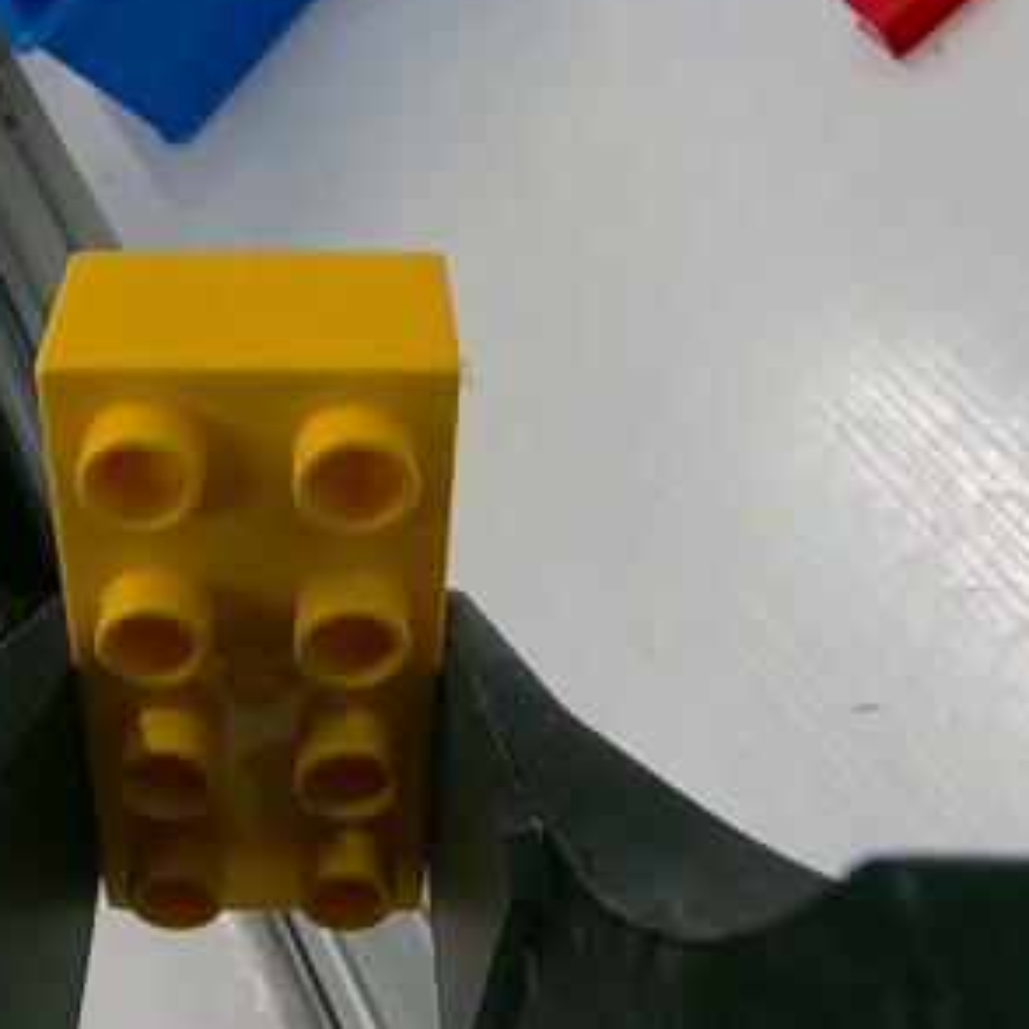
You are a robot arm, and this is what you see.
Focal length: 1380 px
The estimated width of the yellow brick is 3 cm.
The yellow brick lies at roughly 11 cm from the camera.
